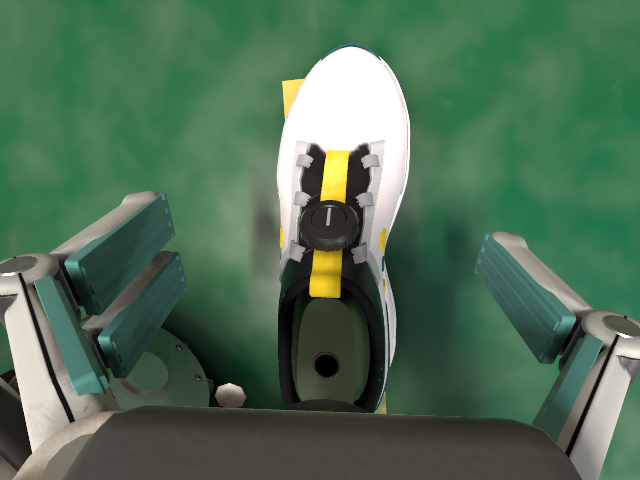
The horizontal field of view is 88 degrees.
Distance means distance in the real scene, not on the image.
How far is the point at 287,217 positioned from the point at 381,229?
0.150ft

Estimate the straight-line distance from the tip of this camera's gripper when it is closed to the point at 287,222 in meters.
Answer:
0.032

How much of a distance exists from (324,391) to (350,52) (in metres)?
0.173

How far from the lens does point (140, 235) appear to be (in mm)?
108

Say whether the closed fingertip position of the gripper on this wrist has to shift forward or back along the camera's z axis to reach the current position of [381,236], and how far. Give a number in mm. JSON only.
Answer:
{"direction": "forward", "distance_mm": 24}

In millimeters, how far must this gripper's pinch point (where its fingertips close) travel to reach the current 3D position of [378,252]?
36

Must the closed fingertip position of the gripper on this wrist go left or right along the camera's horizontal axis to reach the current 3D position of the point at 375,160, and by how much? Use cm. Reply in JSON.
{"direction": "right", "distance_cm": 2.4}

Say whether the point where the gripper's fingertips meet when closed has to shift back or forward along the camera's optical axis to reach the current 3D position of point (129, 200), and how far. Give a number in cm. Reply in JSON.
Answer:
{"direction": "back", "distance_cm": 1.9}

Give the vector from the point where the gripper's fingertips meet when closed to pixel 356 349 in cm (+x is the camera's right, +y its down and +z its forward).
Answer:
(1.2, 4.2, 0.1)

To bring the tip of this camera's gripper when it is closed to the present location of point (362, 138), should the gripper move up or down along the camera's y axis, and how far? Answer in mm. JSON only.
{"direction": "up", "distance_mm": 54}

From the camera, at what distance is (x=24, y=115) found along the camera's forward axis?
25.6cm

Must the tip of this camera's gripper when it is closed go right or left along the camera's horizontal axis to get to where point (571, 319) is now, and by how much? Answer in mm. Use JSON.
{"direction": "right", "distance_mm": 63}

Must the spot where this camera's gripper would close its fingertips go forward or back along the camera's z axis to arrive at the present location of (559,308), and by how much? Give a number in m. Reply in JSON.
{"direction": "back", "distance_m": 0.044}

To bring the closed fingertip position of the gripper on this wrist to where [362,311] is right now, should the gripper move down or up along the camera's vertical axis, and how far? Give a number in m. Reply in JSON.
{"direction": "down", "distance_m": 0.029}

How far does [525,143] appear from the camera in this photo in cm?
21.7

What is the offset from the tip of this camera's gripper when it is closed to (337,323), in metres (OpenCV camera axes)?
(0.004, 0.031, 0.000)

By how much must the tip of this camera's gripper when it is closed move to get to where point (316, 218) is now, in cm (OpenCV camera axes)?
(-0.4, -1.1, -0.5)

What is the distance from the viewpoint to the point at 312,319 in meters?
0.133

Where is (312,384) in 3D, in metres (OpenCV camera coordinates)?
(-0.003, 0.061, 0.138)
